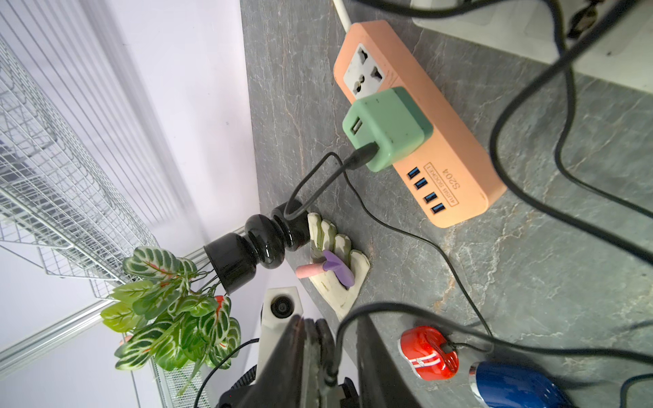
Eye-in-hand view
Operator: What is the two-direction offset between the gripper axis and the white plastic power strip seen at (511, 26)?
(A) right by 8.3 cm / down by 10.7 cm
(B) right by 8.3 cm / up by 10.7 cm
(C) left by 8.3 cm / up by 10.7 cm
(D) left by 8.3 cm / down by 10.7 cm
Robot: B
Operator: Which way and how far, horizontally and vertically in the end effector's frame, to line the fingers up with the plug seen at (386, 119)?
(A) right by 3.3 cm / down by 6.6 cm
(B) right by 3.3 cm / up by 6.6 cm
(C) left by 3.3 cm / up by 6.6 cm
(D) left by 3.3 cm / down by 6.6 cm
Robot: B
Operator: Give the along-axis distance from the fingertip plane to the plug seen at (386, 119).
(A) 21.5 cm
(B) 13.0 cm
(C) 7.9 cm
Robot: C
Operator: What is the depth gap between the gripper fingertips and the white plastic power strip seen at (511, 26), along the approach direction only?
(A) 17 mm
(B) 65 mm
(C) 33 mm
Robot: B
